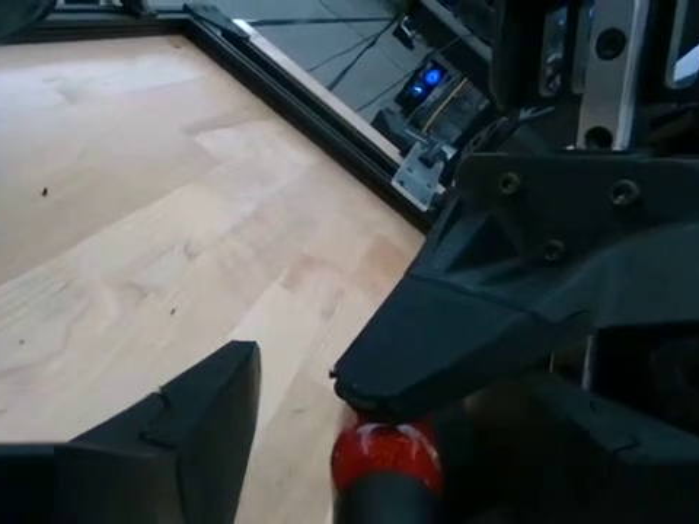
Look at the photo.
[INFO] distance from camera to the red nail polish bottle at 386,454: 71 millimetres
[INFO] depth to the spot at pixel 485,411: 94 millimetres
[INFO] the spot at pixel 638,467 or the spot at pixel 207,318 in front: the spot at pixel 638,467
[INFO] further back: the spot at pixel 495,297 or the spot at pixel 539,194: the spot at pixel 539,194
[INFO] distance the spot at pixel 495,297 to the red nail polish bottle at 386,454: 34 millimetres
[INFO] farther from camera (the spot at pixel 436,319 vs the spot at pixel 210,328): the spot at pixel 210,328
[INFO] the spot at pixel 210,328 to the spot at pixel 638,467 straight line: 231 millimetres
